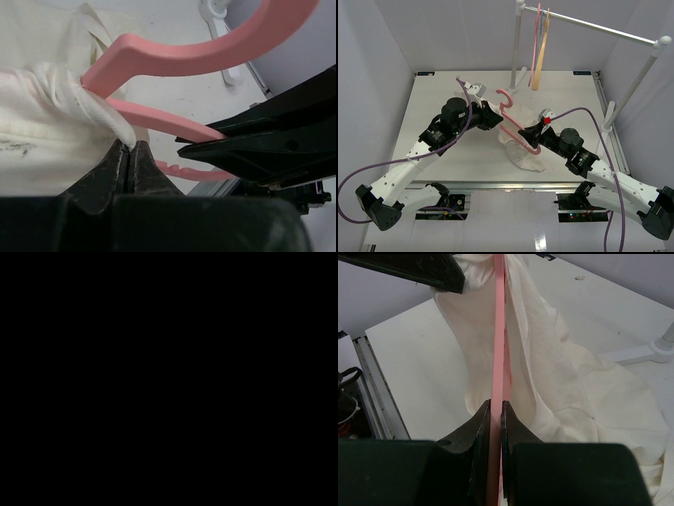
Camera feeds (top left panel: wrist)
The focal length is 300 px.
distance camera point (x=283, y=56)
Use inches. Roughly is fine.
Approx. 29 in

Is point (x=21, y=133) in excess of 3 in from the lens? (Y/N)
Y

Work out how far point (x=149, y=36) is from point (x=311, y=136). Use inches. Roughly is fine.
Approx. 17 in

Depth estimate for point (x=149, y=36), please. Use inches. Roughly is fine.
Approx. 23 in

